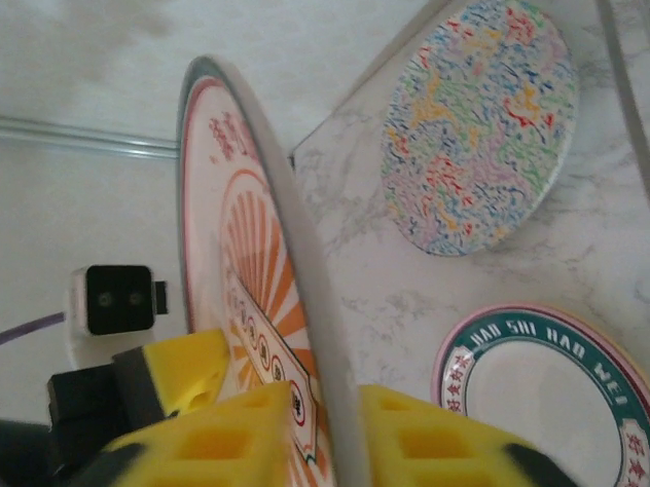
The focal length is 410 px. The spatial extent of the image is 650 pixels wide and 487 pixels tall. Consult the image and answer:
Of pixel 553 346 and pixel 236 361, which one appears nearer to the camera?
pixel 236 361

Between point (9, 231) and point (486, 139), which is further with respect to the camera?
point (9, 231)

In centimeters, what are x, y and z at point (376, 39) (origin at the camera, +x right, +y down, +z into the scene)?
(6.7, -26.3, 52.2)

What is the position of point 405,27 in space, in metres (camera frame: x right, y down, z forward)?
(0.101, -0.270, 0.504)

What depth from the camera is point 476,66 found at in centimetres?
40.7

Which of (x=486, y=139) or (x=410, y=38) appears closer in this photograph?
(x=486, y=139)

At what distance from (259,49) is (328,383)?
21.45 inches

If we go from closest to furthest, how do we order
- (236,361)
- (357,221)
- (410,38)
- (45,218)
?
(236,361) < (410,38) < (357,221) < (45,218)

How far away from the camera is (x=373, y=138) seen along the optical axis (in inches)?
23.41

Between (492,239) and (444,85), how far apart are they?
0.611 feet

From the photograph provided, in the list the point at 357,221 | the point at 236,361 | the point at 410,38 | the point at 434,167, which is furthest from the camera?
the point at 357,221

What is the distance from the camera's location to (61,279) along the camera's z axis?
2.257 ft

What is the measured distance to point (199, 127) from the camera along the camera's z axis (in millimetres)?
141

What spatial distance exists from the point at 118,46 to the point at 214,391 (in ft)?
1.620

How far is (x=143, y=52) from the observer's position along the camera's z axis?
51.8 centimetres

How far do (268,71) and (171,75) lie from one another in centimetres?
13.9

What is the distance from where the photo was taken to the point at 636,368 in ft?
0.866

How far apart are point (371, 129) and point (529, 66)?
27.0cm

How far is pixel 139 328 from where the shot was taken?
245 millimetres

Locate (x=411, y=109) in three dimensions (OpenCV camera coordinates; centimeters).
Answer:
(10.6, -16.4, 49.4)

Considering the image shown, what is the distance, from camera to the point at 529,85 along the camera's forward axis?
354 mm

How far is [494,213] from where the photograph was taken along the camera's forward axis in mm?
382

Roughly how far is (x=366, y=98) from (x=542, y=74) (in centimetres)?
30.9
